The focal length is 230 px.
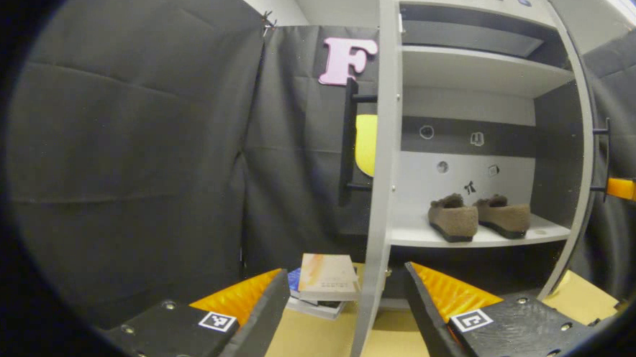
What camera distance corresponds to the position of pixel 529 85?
39.5 cm

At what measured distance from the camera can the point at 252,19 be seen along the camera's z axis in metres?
0.965

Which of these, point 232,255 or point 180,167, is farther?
point 232,255

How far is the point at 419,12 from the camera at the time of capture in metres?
0.400

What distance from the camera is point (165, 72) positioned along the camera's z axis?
611 millimetres

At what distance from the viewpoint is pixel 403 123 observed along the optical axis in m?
0.669

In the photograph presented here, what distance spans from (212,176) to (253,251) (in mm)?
534

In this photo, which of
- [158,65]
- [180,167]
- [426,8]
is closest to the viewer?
[426,8]

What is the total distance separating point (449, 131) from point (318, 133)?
607 mm

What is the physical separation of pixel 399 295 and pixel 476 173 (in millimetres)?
490

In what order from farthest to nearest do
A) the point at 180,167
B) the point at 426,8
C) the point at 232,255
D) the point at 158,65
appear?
the point at 232,255 > the point at 180,167 > the point at 158,65 > the point at 426,8

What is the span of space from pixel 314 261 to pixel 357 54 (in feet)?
3.790

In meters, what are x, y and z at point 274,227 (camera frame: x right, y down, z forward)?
(-0.225, 0.286, 1.143)

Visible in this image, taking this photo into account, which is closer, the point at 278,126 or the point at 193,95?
the point at 193,95

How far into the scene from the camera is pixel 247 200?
1.151 meters

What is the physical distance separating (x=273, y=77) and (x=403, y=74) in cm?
76.1

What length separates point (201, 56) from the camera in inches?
29.33

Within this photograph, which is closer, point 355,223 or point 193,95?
point 193,95

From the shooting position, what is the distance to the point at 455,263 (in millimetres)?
637

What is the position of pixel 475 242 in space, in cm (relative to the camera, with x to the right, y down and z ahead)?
(32.1, 16.3, 38.4)

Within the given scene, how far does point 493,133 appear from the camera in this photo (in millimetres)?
563

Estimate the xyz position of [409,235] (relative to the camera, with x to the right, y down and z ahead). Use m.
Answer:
(0.195, 0.148, 0.464)

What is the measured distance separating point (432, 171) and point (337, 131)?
0.526 m
